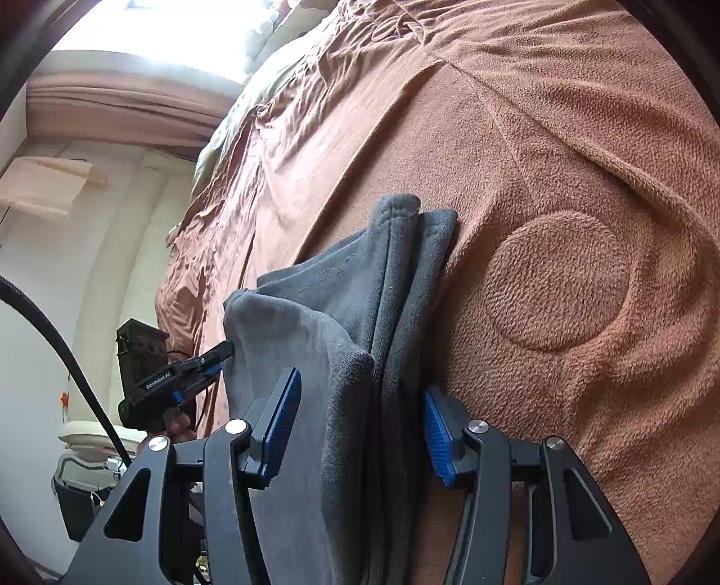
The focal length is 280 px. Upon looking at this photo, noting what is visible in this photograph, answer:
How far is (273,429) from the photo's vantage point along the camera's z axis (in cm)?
8.7

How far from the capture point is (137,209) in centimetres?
134.2

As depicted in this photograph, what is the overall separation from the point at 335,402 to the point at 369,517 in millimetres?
65

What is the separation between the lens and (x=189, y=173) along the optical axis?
5.266 ft

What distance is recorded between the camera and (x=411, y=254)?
0.447ft

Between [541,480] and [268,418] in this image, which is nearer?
[541,480]

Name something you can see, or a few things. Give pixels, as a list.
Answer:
- bright window (180,31)
- blanket (584,135)

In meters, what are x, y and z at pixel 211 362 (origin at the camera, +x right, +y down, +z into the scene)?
(-0.165, 0.066, 0.284)

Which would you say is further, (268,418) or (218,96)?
(218,96)

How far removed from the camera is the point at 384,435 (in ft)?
0.382

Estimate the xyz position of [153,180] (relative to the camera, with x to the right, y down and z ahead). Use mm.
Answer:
(-1426, -858, 1450)

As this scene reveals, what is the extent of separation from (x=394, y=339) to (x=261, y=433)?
6.9 centimetres

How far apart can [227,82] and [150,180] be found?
86.1cm

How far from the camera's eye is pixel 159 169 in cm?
149.0

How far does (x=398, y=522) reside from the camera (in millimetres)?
110

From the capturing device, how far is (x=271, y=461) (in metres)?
0.079

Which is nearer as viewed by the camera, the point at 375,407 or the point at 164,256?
the point at 375,407

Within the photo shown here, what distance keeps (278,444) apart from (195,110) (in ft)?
6.313
